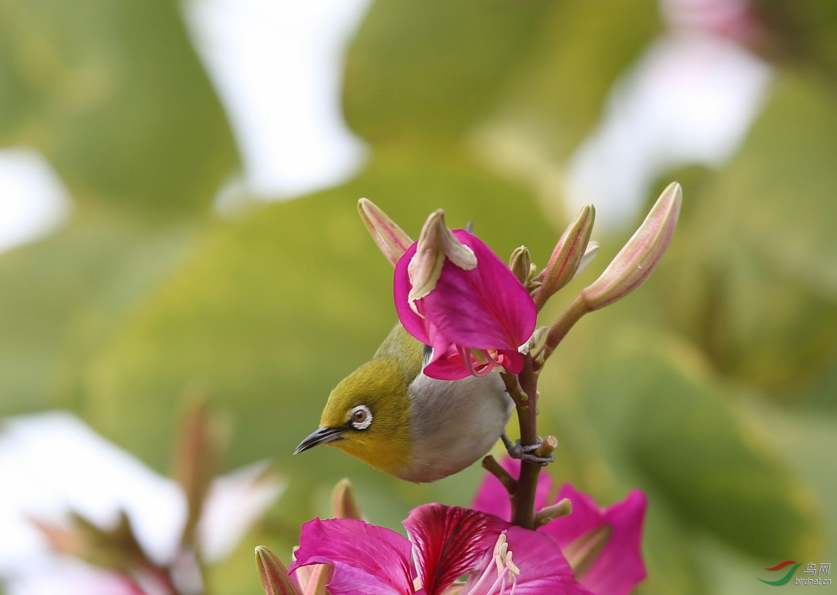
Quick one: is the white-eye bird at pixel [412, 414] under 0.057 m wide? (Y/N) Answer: Y
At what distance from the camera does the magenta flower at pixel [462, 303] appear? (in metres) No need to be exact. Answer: 0.31 m
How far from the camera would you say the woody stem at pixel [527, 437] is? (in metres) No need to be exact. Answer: 0.32 m
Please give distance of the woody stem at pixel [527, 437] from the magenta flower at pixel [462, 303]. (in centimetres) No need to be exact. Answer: 4 cm
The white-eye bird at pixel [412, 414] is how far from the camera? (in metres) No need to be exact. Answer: 0.34 m
